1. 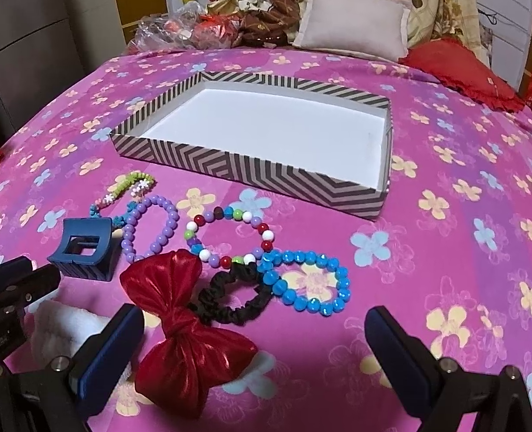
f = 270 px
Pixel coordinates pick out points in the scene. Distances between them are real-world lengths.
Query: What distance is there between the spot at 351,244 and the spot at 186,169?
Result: Approx. 19.0cm
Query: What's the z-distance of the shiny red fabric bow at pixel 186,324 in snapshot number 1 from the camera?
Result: Approx. 14.4cm
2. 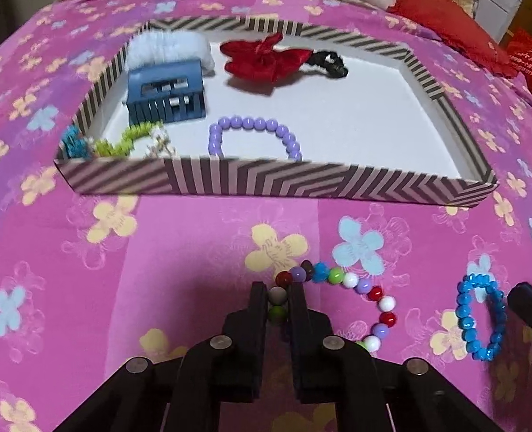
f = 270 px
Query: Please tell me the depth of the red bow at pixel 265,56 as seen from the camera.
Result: Approx. 22.8cm
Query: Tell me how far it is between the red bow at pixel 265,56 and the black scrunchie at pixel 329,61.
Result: Approx. 8.6cm
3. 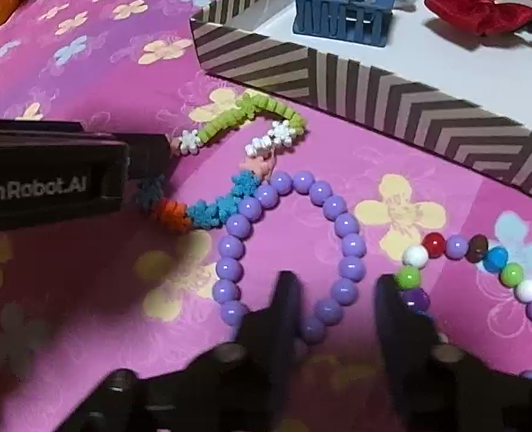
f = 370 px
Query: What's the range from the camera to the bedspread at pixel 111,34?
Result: Approx. 26.6cm
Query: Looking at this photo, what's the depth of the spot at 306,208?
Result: Approx. 15.1cm
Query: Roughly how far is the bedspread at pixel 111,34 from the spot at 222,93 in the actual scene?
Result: Approx. 15.5cm
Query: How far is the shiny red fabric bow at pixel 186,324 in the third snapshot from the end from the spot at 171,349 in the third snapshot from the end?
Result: Approx. 1.8cm
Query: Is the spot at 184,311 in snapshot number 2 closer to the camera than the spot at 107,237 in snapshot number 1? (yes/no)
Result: Yes
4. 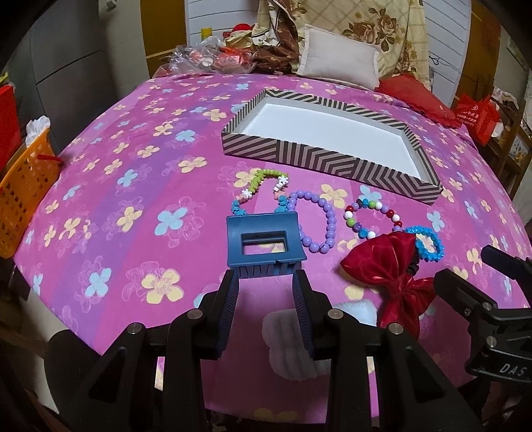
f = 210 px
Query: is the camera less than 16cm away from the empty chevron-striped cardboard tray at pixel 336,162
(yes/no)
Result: No
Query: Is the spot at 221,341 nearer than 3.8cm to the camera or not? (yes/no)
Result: No
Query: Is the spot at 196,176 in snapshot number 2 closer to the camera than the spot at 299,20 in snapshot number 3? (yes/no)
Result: Yes
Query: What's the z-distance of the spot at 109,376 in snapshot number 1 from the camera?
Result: Approx. 6.8cm
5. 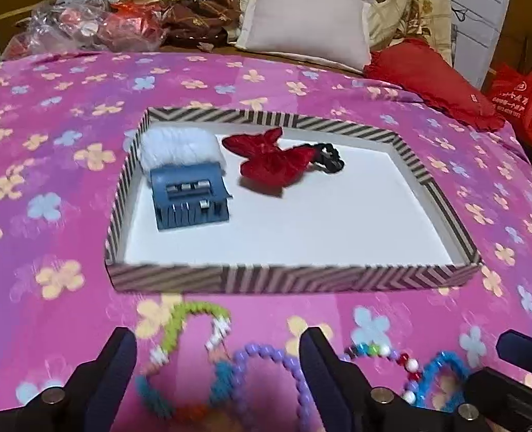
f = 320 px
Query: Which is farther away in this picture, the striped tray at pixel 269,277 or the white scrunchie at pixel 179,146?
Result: The white scrunchie
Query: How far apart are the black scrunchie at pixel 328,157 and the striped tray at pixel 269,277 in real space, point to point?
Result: Approx. 21.0cm
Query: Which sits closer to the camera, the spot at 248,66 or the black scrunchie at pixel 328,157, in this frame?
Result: The black scrunchie at pixel 328,157
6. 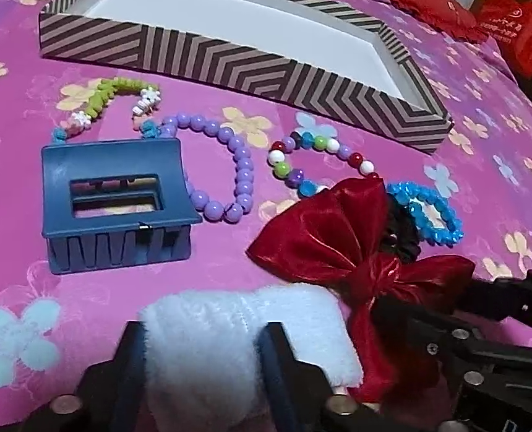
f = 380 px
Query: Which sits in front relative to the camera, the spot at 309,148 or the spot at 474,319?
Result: The spot at 474,319
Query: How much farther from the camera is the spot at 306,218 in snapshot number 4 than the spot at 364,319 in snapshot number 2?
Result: 7.6cm
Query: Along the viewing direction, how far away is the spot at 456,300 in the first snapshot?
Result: Approx. 17.3cm
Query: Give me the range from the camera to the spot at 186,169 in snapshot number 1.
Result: Approx. 28.6cm
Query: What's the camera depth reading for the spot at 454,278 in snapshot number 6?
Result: Approx. 16.8cm
